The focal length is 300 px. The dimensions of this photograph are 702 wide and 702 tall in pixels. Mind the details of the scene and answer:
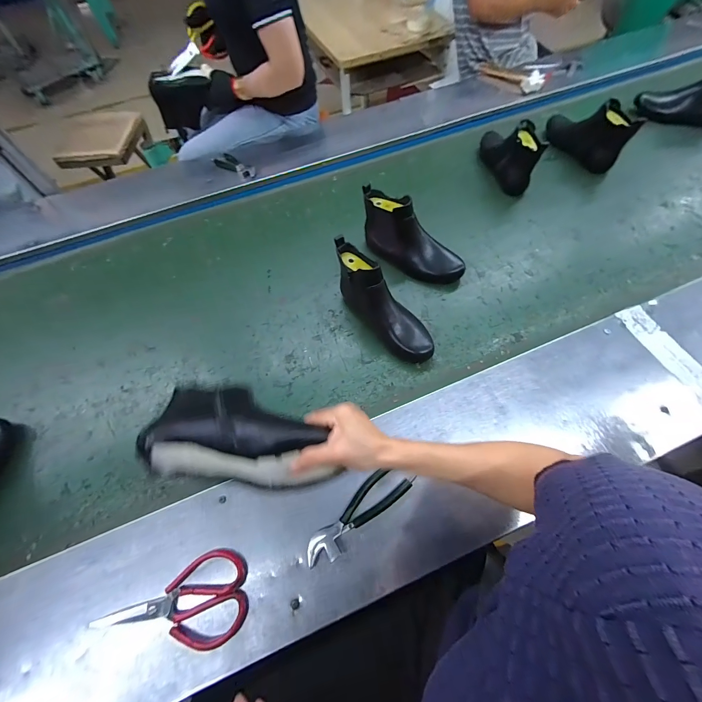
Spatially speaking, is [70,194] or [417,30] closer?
[70,194]

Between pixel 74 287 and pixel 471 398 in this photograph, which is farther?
pixel 74 287

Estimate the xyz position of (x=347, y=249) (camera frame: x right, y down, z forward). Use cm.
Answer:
(-0.7, -19.9, 59.5)

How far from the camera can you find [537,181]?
83.9 centimetres

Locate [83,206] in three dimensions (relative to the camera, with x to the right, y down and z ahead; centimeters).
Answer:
(-90.1, -48.6, 102.4)

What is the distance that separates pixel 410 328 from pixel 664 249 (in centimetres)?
63.9

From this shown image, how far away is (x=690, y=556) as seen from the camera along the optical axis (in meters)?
0.122

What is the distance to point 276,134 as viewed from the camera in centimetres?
100.5

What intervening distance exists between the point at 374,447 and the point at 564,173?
3.244 feet

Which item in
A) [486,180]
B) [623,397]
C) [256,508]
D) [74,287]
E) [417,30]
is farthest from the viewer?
[417,30]

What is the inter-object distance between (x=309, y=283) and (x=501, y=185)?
0.612 m

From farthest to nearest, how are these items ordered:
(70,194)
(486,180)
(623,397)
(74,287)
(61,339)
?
1. (70,194)
2. (486,180)
3. (74,287)
4. (61,339)
5. (623,397)

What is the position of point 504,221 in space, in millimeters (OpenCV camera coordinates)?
(405, -341, 803)

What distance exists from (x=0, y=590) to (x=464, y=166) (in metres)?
1.316

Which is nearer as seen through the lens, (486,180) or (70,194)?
(486,180)

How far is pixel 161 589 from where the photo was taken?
16.98 inches

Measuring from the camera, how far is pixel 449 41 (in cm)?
138.3

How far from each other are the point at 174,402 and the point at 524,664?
1.445 ft

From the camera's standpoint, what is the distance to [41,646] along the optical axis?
41.5 cm

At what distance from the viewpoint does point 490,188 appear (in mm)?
863

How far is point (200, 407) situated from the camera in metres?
0.390

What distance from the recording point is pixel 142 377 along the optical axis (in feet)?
2.044

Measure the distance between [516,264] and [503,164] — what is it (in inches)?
12.47
